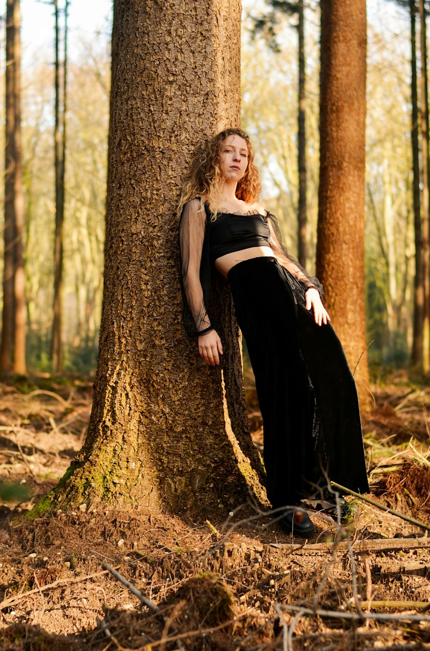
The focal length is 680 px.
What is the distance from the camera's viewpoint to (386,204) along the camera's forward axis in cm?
2574

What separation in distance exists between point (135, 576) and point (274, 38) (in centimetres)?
1221

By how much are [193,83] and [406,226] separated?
24.1 m

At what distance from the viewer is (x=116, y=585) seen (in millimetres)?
3152

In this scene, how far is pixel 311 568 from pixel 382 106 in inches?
949

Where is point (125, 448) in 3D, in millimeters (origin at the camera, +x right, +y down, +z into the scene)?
(-490, 668, 3756)

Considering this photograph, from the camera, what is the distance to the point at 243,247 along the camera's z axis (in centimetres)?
379

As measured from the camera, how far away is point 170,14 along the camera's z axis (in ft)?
12.2

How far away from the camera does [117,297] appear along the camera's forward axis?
12.5 feet

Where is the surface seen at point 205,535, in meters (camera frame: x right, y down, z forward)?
(-0.05, 1.05, 3.46)

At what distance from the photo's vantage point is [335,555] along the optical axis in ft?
10.4

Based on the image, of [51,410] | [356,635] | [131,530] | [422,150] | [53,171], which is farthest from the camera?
[53,171]

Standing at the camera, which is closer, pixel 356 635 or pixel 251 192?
pixel 356 635

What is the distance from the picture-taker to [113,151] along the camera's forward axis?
12.9 ft

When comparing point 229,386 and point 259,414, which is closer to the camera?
point 229,386

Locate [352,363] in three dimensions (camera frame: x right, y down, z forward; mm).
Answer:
(1357, 377, 6701)

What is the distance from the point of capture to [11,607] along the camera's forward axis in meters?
3.07

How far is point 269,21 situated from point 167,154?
1074 cm

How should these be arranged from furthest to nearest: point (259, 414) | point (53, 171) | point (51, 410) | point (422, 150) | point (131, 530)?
point (53, 171)
point (422, 150)
point (51, 410)
point (259, 414)
point (131, 530)

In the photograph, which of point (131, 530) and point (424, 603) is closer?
point (424, 603)

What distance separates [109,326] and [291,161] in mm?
23140

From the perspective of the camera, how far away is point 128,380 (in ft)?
12.4

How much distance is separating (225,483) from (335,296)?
3.20 m
